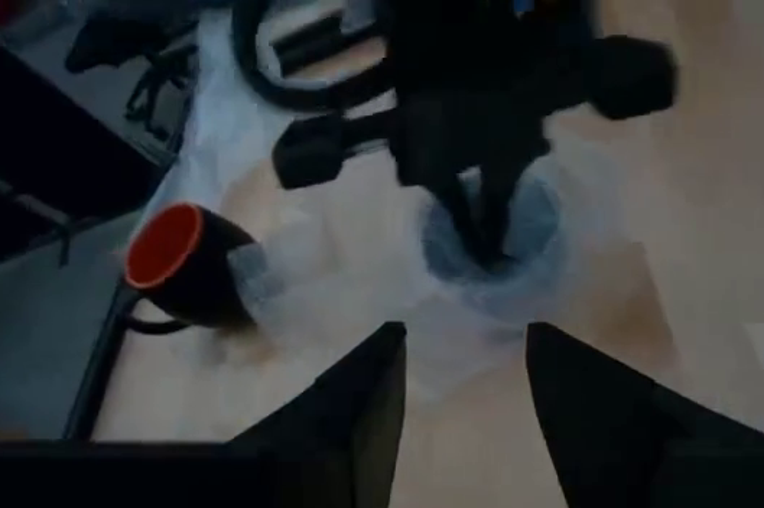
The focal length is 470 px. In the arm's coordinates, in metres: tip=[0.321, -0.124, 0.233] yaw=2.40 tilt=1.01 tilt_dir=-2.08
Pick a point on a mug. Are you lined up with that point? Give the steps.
Mug: at (181, 267)
Where the gripper would land if lowered straight down: (573, 500)
Gap right in the picture ~ -0.274 m
Gap up in the picture ~ 0.175 m
Picture right, in the arm's axes = (cos(yaw), sin(yaw)) = (cos(2.40), sin(2.40)) = (-0.737, 0.675)
Picture up, in the arm's axes = (-sin(yaw), cos(yaw)) = (-0.675, -0.737)
Move = gap right * picture right + gap up * picture up = -0.274 * (-0.737, 0.675) + 0.175 * (-0.675, -0.737) = (0.084, -0.314) m
New position = tip + move = (0.321, -0.124) + (0.084, -0.314) = (0.405, -0.438) m
Distance to move = sqrt(0.084**2 + (-0.314)**2) = 0.325 m
Lined up (within 0.02 m)? 0.325 >= 0.02, so no
